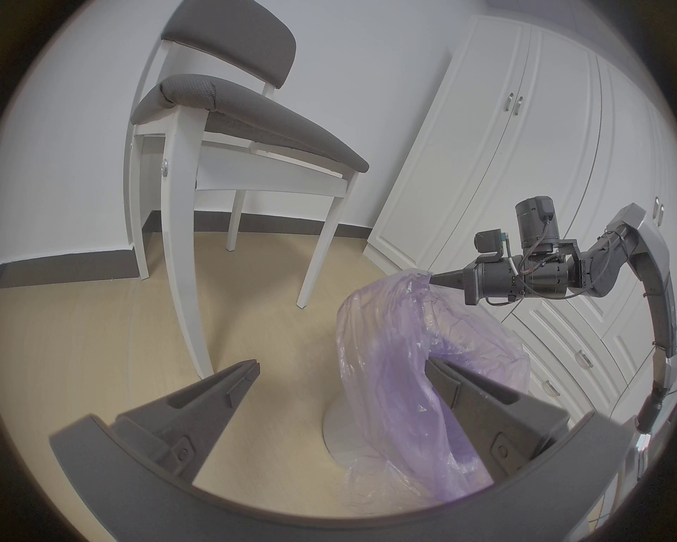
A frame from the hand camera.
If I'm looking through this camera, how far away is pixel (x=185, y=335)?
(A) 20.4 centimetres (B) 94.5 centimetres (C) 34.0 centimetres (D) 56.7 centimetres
A
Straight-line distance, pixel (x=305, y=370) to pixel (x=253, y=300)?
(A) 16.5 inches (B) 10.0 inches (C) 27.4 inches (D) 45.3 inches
B
